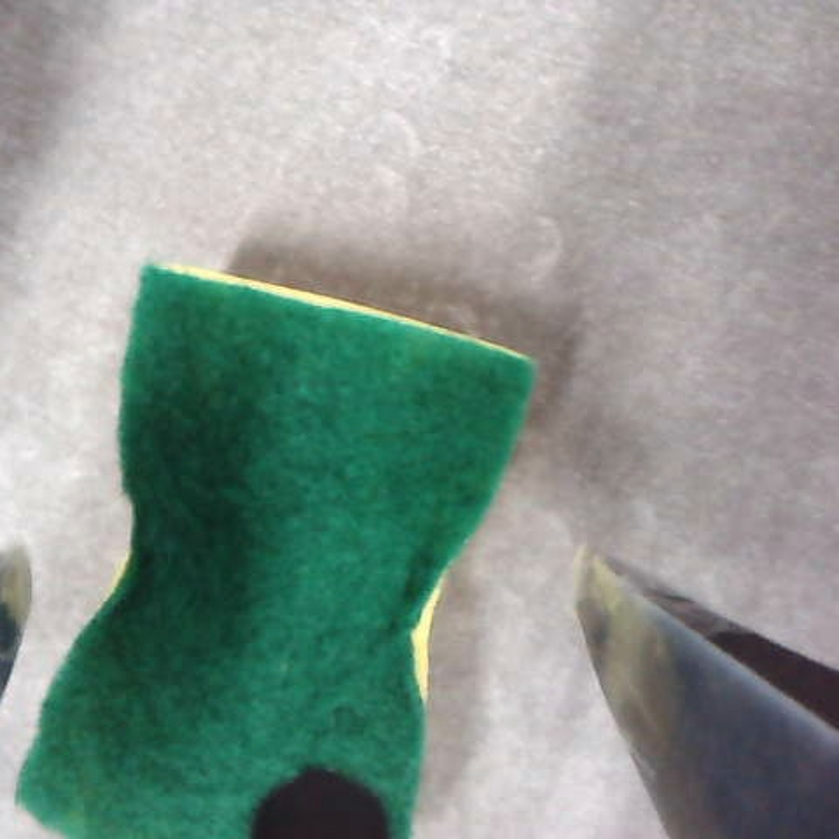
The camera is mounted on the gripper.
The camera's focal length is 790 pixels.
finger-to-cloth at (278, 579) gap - 0.7cm
